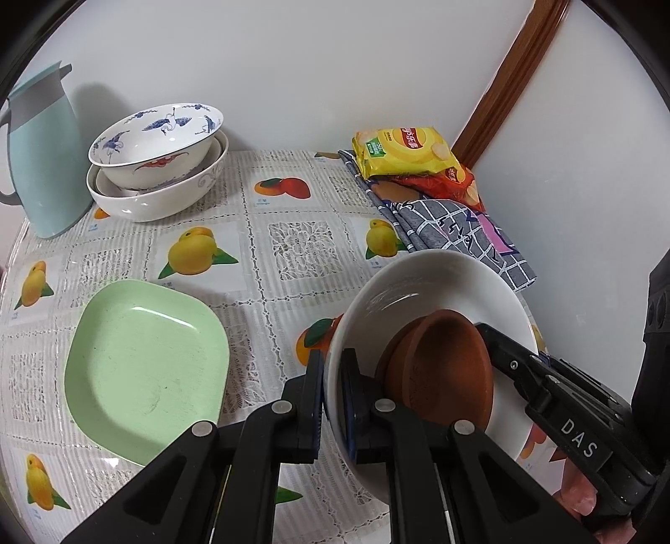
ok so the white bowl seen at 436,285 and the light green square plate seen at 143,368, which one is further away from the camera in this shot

The light green square plate is more distant.

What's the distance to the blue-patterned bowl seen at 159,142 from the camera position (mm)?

266 mm or so.

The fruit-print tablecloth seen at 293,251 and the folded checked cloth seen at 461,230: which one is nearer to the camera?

The fruit-print tablecloth, I think.

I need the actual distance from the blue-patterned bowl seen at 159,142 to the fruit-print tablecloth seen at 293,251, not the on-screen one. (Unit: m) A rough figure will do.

roughly 0.27 m

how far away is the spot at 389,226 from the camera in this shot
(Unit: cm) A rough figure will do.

Maybe 36 cm.

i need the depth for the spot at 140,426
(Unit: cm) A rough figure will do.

I'd estimate 14 cm.

